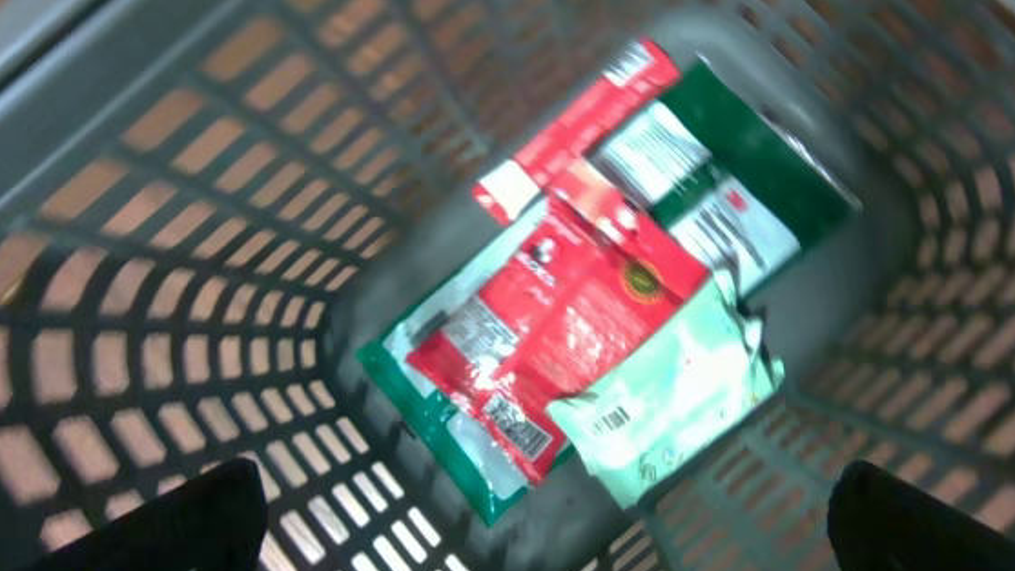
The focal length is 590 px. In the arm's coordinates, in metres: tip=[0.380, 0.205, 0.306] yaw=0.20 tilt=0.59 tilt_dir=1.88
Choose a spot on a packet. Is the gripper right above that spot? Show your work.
Packet: pixel (697, 376)
Going straight down, the gripper lands at: (570, 399)
Gap right in the picture ≈ 0.073 m
Gap up in the picture ≈ 0.013 m
Picture right, in the arm's axes = (cos(yaw), sin(yaw)) = (cos(0.20), sin(0.20)) = (0.980, 0.199)
Picture up, in the arm's axes = (-sin(yaw), cos(yaw)) = (-0.199, 0.980)
Move = gap right × picture right + gap up × picture up = 0.073 × (0.980, 0.199) + 0.013 × (-0.199, 0.980) = (0.069, 0.027) m
New position = tip + move = (0.380, 0.205) + (0.069, 0.027) = (0.449, 0.232) m
Distance to move = √(0.069² + 0.027²) = 0.074 m
Lined up (within 0.02 m)? 0.074 ≥ 0.02, so no
